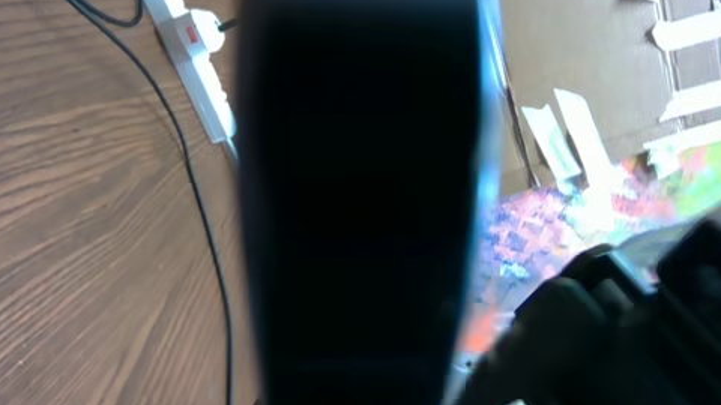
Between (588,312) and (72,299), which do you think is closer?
(588,312)

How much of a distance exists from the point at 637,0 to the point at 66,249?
1.025 metres

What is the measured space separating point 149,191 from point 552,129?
0.850 meters

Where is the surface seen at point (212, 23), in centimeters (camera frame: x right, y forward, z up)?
(-17.4, 56.1, 21.1)

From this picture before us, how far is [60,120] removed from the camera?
339mm

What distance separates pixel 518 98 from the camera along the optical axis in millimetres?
998

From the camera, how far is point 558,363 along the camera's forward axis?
153mm

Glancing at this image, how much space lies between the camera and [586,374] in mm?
152

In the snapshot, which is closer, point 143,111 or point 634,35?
point 143,111

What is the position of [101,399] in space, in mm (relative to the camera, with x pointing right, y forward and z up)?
(-160, 297, -122)

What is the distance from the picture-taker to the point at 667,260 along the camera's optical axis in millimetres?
130

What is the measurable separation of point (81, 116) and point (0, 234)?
13.2cm

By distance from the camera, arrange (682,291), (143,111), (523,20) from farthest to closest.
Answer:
(523,20), (143,111), (682,291)

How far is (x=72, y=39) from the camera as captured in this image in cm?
38.2

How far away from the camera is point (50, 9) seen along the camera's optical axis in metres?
0.365

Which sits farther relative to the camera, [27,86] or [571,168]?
[571,168]

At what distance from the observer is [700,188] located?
1.063 metres

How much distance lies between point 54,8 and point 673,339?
445mm

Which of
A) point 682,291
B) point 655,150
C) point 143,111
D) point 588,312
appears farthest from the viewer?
point 655,150

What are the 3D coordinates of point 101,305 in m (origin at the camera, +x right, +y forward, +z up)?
(-0.174, 0.323, -0.069)

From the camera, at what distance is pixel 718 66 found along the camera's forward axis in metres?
0.965

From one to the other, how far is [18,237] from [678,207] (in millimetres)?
1206

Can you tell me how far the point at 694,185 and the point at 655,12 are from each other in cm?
38.5
